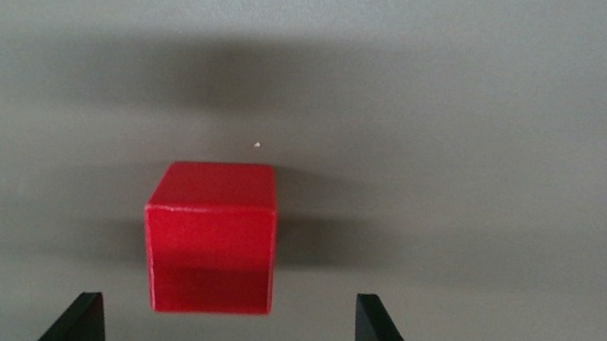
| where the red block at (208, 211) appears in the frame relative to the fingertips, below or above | above |
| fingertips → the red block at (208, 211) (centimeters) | 3.8 |
